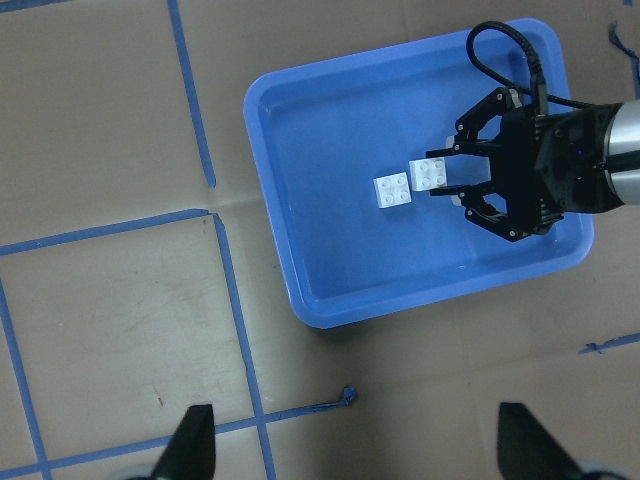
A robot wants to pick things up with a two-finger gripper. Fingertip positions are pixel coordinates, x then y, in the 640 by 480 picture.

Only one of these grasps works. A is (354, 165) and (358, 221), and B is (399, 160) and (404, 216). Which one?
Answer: B

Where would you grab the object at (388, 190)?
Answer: [[366, 196], [414, 185]]

